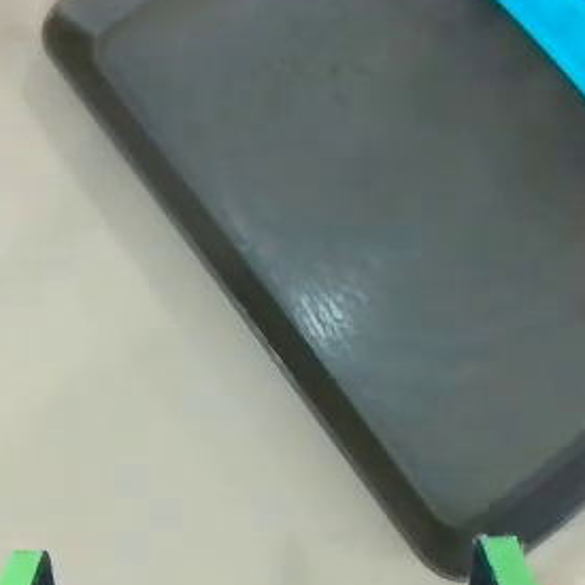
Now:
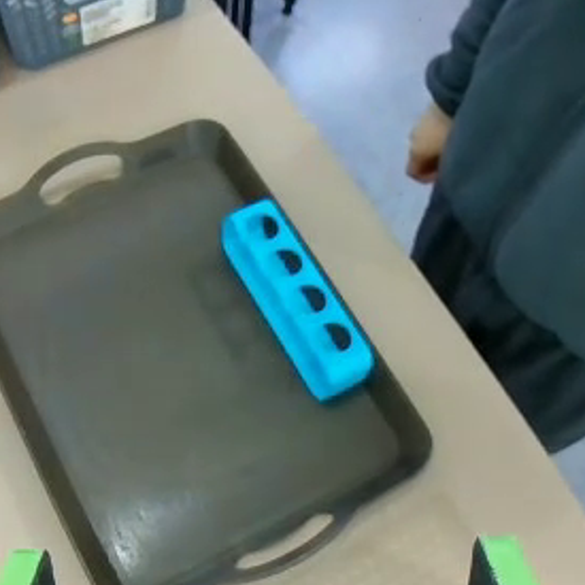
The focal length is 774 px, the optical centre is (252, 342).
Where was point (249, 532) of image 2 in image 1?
out of view
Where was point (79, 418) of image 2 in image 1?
[320, 266]
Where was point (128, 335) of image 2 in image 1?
[366, 124]
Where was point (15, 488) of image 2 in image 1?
[240, 393]
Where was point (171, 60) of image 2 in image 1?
out of view
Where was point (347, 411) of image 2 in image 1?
out of view
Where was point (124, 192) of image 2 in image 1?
out of view
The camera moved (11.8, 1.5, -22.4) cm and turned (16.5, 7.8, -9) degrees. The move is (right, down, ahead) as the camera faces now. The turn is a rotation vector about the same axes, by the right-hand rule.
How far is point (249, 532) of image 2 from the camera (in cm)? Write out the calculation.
Match in image 1: out of view, so can't triangulate
Estimated depth ≈ 58.8 cm
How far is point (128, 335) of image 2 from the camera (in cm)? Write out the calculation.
Match in image 1: (366, 124)
Lens distortion: too large to triangulate
Estimated depth ≈ 65.1 cm
